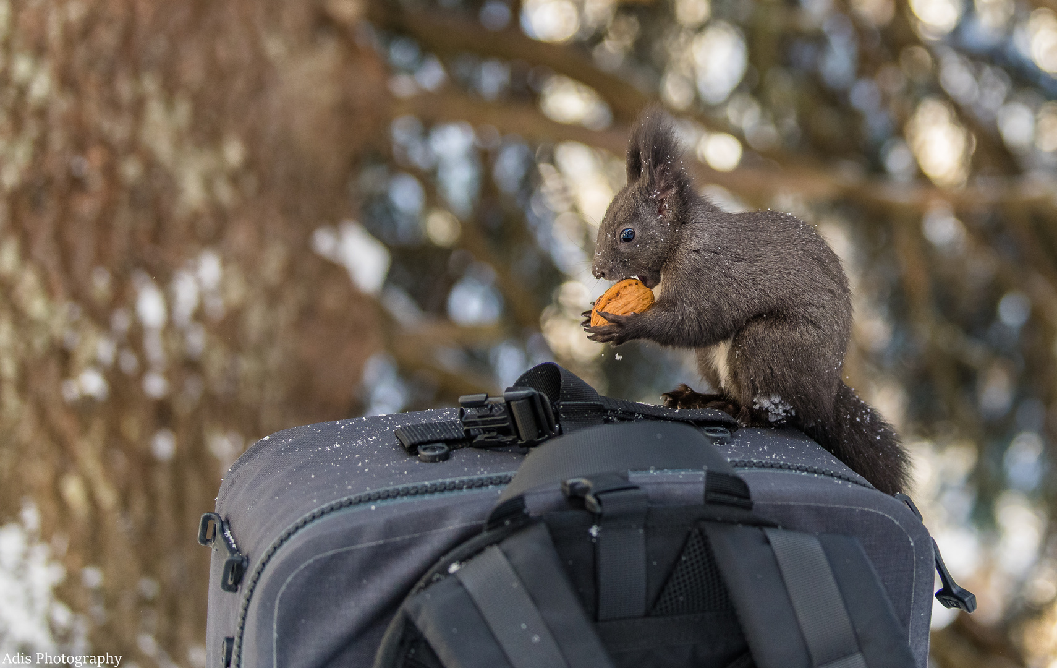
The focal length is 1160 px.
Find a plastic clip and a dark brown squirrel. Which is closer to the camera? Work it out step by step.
Plastic clip: pixel (507, 417), depth ≈ 57.8 cm
Dark brown squirrel: pixel (739, 307), depth ≈ 63.7 cm
Comparison: 57.8 < 63.7
Answer: plastic clip
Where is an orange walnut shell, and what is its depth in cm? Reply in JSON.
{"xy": [623, 300], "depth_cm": 67.0}
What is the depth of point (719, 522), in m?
0.515
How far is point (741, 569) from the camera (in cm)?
50.7
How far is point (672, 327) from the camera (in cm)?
64.2
